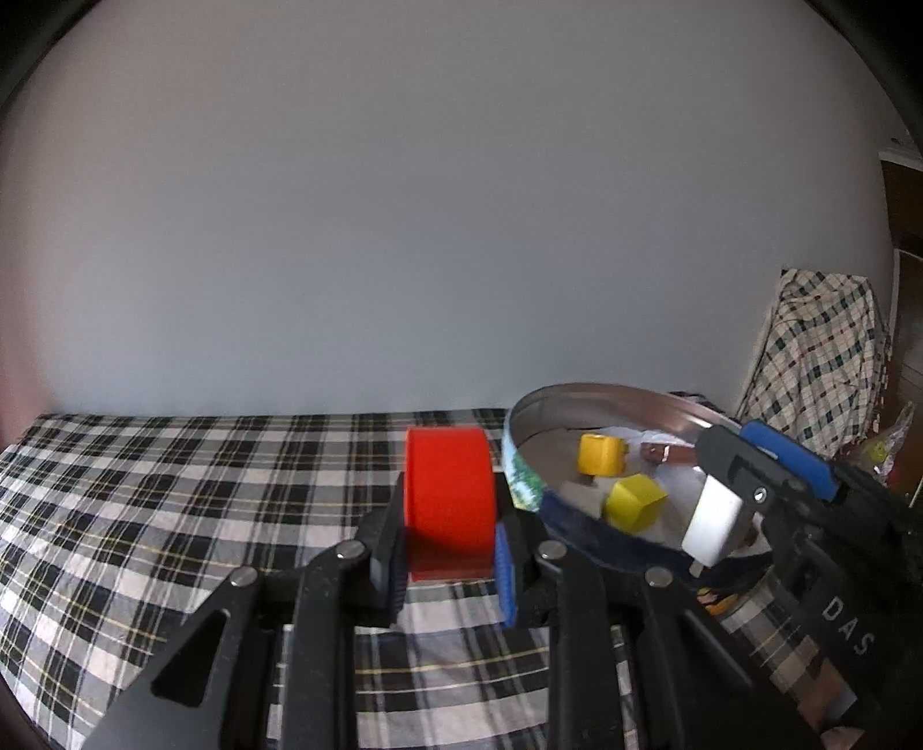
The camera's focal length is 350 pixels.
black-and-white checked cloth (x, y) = (173, 491)
